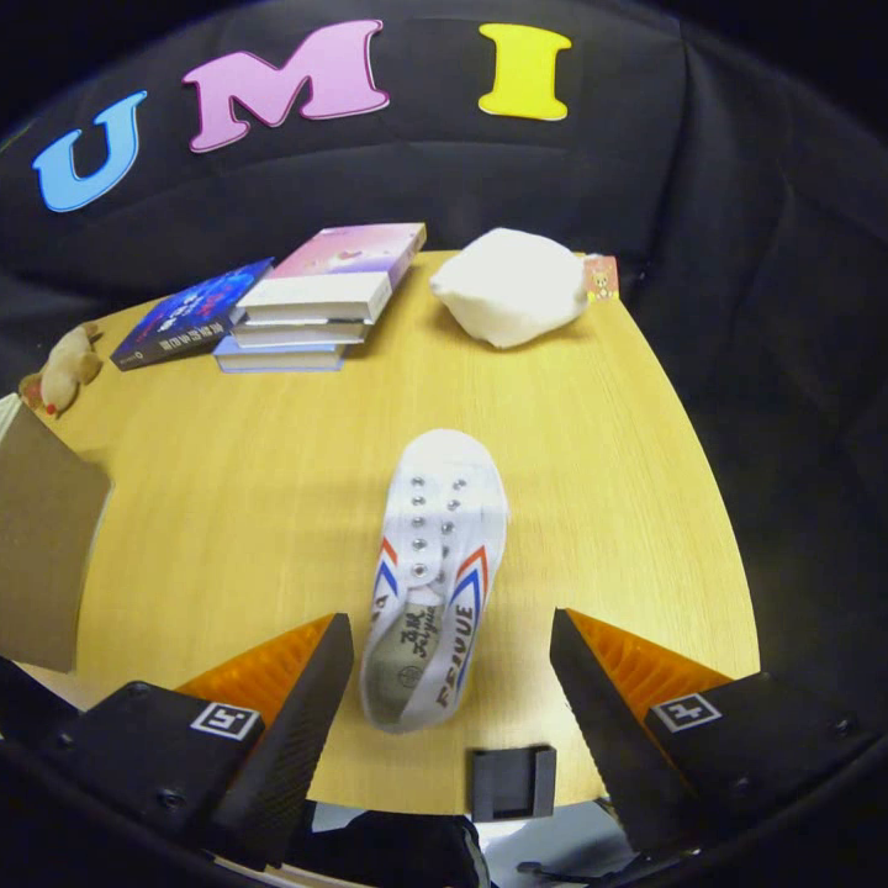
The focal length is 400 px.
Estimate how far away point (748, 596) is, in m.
0.23
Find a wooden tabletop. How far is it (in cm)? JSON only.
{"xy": [246, 495], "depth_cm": 33.3}
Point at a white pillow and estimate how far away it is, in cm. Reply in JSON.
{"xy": [512, 286], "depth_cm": 36.3}
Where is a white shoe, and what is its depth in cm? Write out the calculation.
Position in the image: (433, 580)
Edge pixels: (376, 574), (488, 591)
Size in pixels = √((488 - 376)² + (591 - 574)²) = 113 px
Real size ≈ 6.8 cm
Distance from the camera = focal length · real size / size in pixels = 400 · 6.8 / 113 = 24.1 cm
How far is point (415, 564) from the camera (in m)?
0.23
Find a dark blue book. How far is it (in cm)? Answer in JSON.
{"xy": [190, 315], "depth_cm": 43.7}
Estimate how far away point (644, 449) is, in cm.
33.0
